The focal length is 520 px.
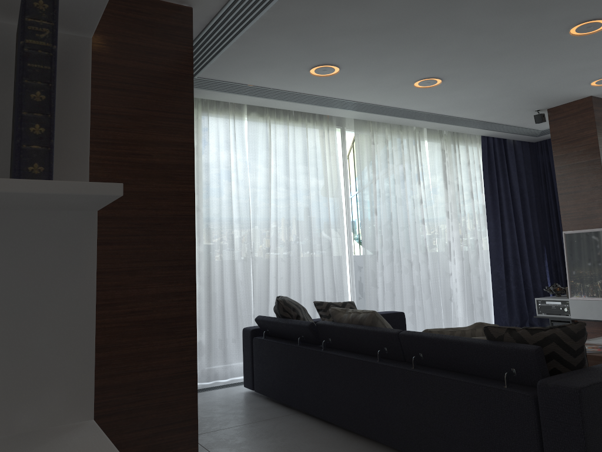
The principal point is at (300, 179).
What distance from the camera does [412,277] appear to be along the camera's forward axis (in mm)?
5832

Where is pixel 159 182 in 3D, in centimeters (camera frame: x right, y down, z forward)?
(-78, 1, 287)

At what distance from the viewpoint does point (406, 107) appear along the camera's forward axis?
17.8 feet

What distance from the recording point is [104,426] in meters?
2.53

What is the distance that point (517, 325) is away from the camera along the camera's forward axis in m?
6.67

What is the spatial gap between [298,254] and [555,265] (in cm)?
399

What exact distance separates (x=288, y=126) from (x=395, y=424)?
130 inches

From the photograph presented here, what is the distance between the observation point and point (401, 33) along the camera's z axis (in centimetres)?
366

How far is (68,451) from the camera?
2.29 ft

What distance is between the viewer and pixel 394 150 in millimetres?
6103

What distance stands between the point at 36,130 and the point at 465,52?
3.78 meters

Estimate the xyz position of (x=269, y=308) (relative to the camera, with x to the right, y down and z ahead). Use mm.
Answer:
(-298, 1217, 4925)

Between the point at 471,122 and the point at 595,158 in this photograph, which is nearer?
the point at 595,158

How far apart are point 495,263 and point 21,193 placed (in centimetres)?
667

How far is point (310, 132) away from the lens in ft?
18.3

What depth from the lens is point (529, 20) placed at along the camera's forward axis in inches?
140

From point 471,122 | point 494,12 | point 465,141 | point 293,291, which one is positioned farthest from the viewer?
point 465,141

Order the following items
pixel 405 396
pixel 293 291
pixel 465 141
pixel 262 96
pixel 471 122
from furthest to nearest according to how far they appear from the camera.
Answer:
pixel 465 141, pixel 471 122, pixel 293 291, pixel 262 96, pixel 405 396

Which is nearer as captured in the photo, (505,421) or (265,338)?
(505,421)

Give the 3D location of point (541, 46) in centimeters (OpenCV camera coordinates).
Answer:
(185, -102, 399)

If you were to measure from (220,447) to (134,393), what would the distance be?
24.6 inches

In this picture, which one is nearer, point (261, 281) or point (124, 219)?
point (124, 219)

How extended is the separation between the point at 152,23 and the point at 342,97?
237 cm
